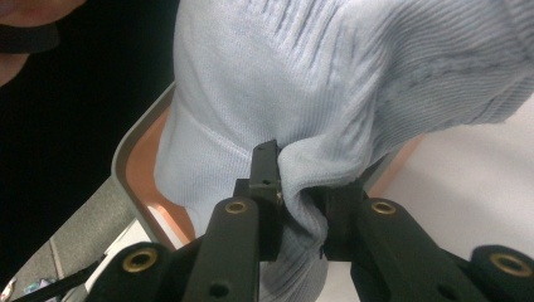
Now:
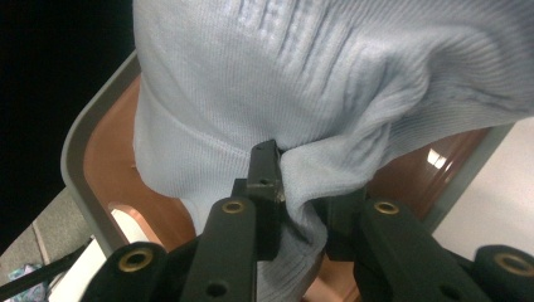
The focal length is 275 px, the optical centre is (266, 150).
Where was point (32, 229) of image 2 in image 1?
[49, 245]
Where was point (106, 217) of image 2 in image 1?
[145, 210]
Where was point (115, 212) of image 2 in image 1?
[149, 207]
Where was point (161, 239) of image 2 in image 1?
[181, 227]
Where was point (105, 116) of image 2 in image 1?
[142, 136]
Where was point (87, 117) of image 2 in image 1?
[130, 137]
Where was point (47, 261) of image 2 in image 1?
[61, 276]
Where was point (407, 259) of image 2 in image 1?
on the gripper
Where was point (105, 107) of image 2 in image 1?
[143, 130]
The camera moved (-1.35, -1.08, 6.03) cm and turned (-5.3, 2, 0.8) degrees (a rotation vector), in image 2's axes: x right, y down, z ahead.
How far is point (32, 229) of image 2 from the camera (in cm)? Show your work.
Same point in image 1: (49, 245)
Lens distortion: small
Without the rotation = (49, 245) rotated by (5.3, -2, -0.8) degrees = (41, 223)
Parallax in x = 41 - 32 = 9 px, too small to triangulate
Depth ≈ 119.1 cm
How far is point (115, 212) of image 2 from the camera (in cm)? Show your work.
Same point in image 1: (149, 207)
Lens distortion: small
Without the rotation = (149, 207) rotated by (5.3, -2, -0.8) degrees = (140, 183)
Parallax in y = 183 - 212 = -29 px
Pixels from centre = 183 - 150 = 33 px
Depth = (focal length * move down - pixels from centre * move ahead) / parallax = (275 * (-1.08) - 33 * 6.03) / (-29) = (-297 - 198.99) / (-29) = -495.99 / (-29) = 17.1 cm
